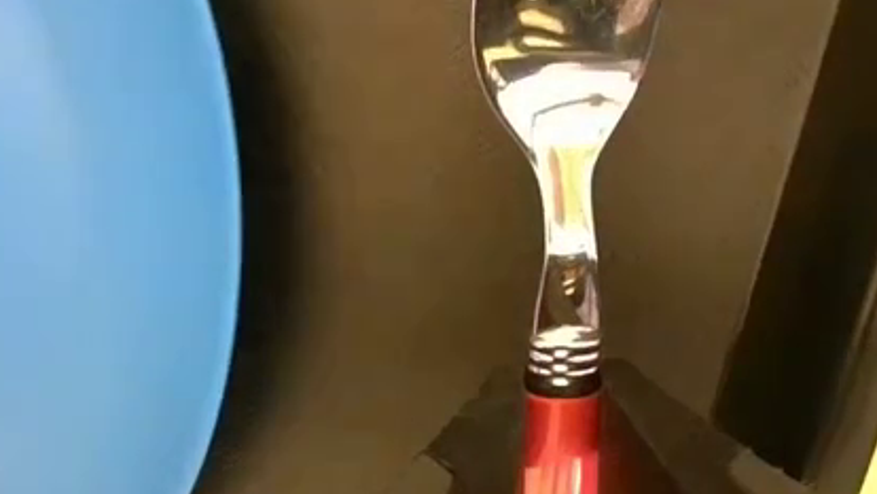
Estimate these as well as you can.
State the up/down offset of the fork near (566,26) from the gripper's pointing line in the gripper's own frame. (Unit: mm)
Up 55 millimeters.
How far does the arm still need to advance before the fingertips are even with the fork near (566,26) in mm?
11 millimeters.
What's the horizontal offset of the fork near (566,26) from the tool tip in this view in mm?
Right 2 millimeters.
